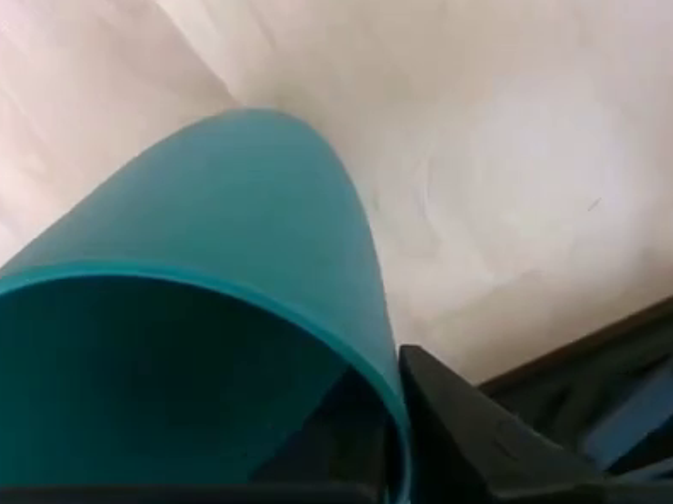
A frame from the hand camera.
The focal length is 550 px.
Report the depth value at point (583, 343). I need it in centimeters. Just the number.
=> 20.3
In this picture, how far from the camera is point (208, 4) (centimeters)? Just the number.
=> 16.2
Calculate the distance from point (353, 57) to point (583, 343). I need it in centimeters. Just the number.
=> 13.2
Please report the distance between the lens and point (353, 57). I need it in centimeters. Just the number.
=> 16.5
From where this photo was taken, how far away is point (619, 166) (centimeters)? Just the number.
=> 17.2
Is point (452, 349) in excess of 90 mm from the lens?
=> Yes.
